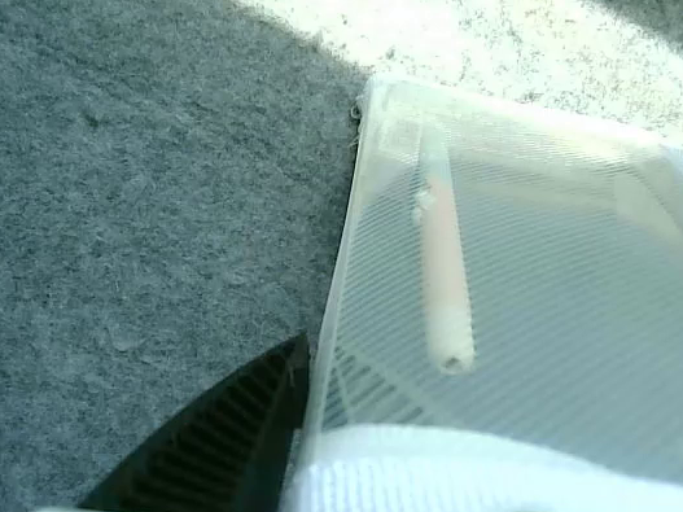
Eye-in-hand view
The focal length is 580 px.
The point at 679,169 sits 0.26 m from the camera.
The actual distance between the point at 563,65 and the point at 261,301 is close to 0.17 m.
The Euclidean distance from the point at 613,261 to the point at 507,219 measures 0.04 m.
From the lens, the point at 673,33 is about 0.27 m away.
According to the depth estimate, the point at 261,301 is 0.25 m from the camera.
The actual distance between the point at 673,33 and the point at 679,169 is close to 0.06 m.
